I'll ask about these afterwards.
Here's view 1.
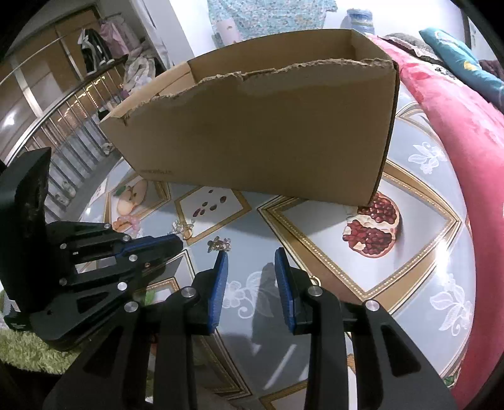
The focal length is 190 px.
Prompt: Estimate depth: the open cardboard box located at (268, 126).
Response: 11 centimetres

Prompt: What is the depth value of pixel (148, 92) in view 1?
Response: 23 centimetres

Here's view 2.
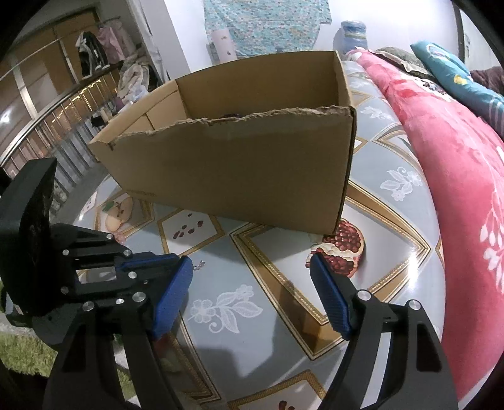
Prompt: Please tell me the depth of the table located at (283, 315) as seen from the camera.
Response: 13 centimetres

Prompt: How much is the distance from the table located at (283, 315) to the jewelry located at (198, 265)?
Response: 9 centimetres

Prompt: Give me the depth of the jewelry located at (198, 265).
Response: 17 centimetres

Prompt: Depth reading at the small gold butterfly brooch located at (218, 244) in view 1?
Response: 16 centimetres

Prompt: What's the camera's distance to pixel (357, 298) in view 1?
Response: 10 centimetres

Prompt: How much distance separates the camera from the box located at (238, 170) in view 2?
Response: 13 centimetres

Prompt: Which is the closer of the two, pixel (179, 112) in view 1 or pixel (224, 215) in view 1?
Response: Pixel (179, 112) in view 1

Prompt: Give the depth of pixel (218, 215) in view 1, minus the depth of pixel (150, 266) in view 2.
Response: 4 centimetres

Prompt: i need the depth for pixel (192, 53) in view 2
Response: 140 centimetres

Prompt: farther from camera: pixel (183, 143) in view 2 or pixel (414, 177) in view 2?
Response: Pixel (414, 177) in view 2

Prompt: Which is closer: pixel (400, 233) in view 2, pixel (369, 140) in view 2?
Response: Pixel (400, 233) in view 2

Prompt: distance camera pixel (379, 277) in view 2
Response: 12 centimetres

